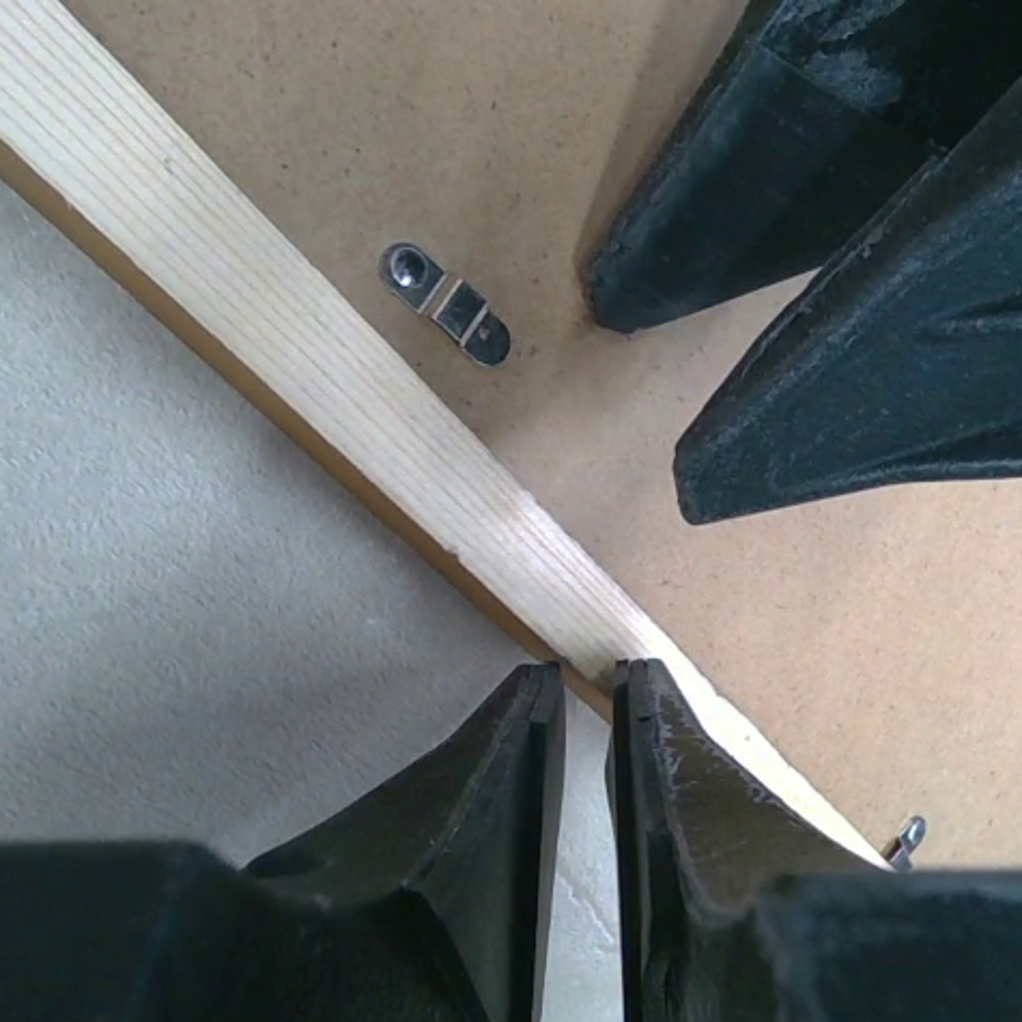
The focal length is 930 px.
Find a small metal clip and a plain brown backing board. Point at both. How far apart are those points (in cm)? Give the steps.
Small metal clip: pixel (439, 295), depth ~ 13.6 cm
Plain brown backing board: pixel (971, 640), depth ~ 22.4 cm
Gap across the image ~ 12.6 cm
Depth gap = 22.4 - 13.6 = 8.8 cm
Total distance = sqrt(gap across the image**2 + depth gap**2) = sqrt(12.6**2 + 8.8**2) = 15.4 cm
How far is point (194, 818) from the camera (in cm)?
13.2
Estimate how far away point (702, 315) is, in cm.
16.4
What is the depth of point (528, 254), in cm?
14.3
